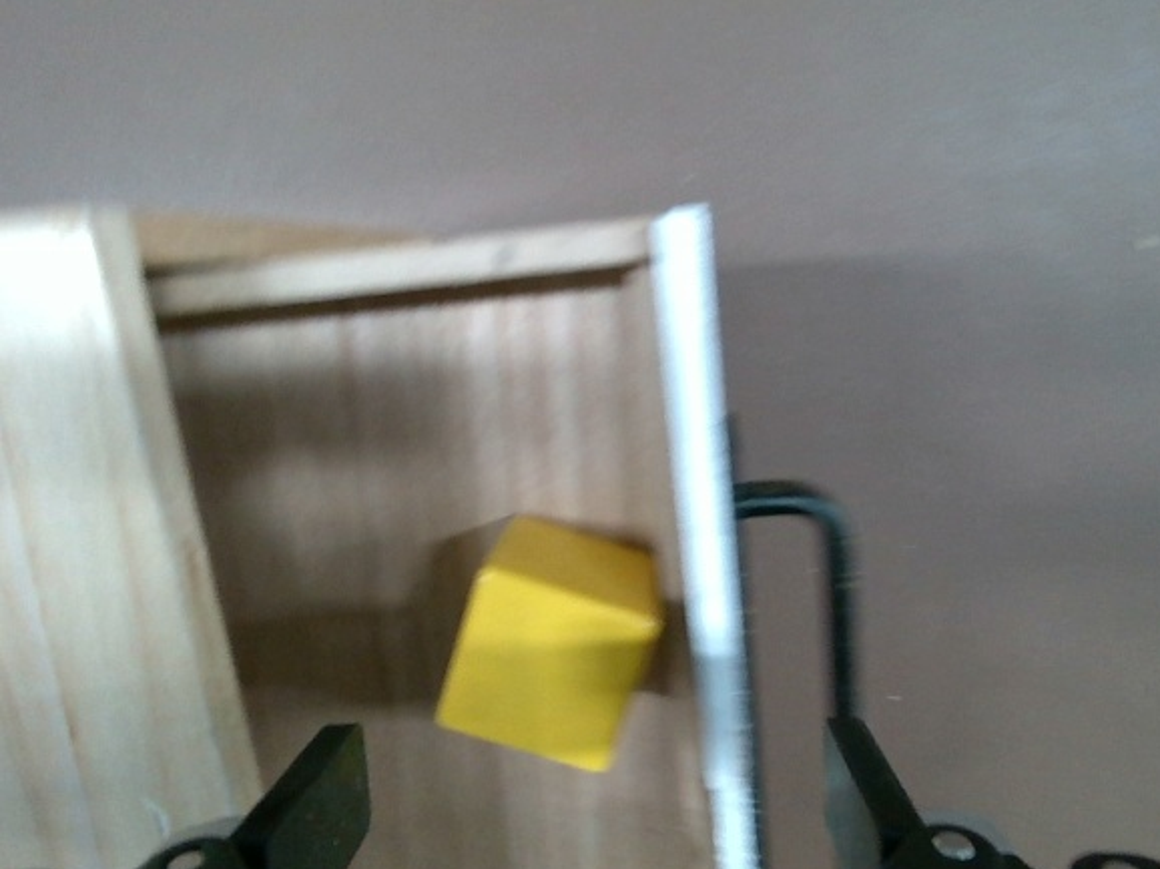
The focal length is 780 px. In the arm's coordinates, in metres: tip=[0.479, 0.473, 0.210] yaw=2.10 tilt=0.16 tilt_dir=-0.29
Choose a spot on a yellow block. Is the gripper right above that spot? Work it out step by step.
Yellow block: at (564, 619)
Going straight down, the gripper lands at: (609, 689)
Offset right in the picture ≈ -0.010 m
Offset up in the picture ≈ 0.017 m
Picture right, in the arm's axes = (cos(yaw), sin(yaw)) = (cos(2.10), sin(2.10)) = (-0.505, 0.863)
Picture up, in the arm's axes = (-sin(yaw), cos(yaw)) = (-0.863, -0.505)
Move = offset right * picture right + offset up * picture up = -0.010 * (-0.505, 0.863) + 0.017 * (-0.863, -0.505) = (-0.010, -0.017) m
Target = tip + move = (0.479, 0.473) + (-0.010, -0.017) = (0.469, 0.456) m
Length of the move = sqrt((-0.010)^2 + (-0.017)^2) = 0.01972 m
Lined up (within 0.02 m)? 0.01972 < 0.02, so yes
